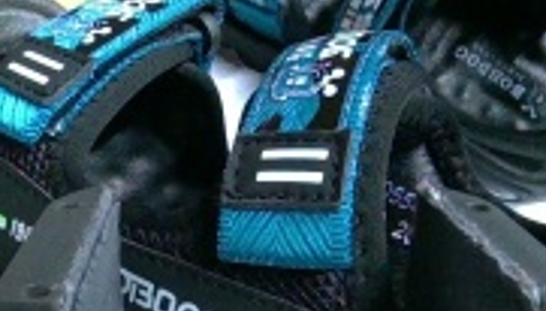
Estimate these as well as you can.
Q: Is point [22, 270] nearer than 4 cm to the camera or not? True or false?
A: false
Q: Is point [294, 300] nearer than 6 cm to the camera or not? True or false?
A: false
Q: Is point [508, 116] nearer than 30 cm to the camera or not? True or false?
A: true
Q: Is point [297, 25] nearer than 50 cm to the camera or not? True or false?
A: true
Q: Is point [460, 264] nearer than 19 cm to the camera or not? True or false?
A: true
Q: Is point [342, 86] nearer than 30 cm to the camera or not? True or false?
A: true
